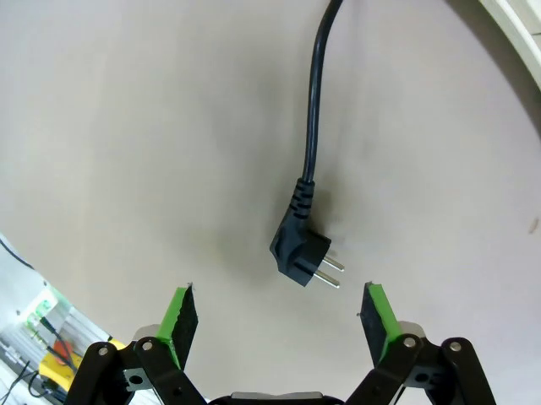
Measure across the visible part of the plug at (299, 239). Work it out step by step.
Real size ≈ 3.3 cm
Edges: (270, 249), (318, 233)
Size in pixels = √((318 - 270)² + (249 - 233)²) = 51 px
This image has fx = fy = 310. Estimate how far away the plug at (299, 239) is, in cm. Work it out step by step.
Distance from the camera = focal length × real size / size in pixels = 310 × 3.3 / 51 = 20.1 cm
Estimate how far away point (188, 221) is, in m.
0.215
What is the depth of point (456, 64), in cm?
16.6
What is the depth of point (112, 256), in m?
0.229
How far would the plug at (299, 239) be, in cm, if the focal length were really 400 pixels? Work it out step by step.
Distance from the camera = focal length × real size / size in pixels = 400 × 3.3 / 51 = 25.9 cm
